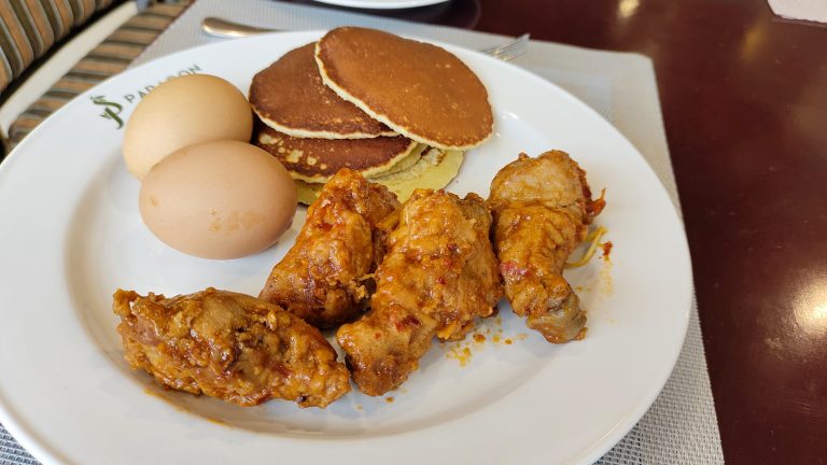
estimated width of the fried chicken piece located at <228, 348>	0.035 metres
estimated width of the egg shell located at <219, 199>	0.045 metres
bigger one among the golden brown pancake located at <406, 85> and the stack of pancake located at <370, 111>	The stack of pancake
the silver fork / the fried chicken piece located at <228, 348> larger	The silver fork
farther item, the egg shell located at <219, 199> vs the silver fork	The silver fork
